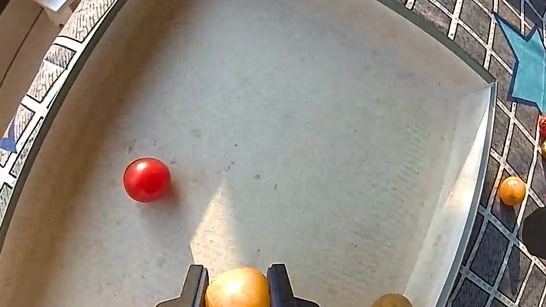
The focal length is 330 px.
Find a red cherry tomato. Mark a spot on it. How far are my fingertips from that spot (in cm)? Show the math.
Where the fingertips would meet: at (236, 275), depth ≈ 13.1 cm
Red cherry tomato: at (146, 179), depth ≈ 14.2 cm
Forward = object depth − fingertip depth = 14.2 − 13.1 = 1.1 cm
Right of the fingertips ≈ -4.0 cm
Down from the fingertips ≈ -3.9 cm
Total distance = √(forward² + right² + down²) = √(1.1² + (-4.0)² + (-3.9)²) = 5.7 cm
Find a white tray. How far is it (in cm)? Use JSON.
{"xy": [321, 134], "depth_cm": 17.0}
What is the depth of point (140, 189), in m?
0.14
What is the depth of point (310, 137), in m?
0.17
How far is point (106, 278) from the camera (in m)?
0.15
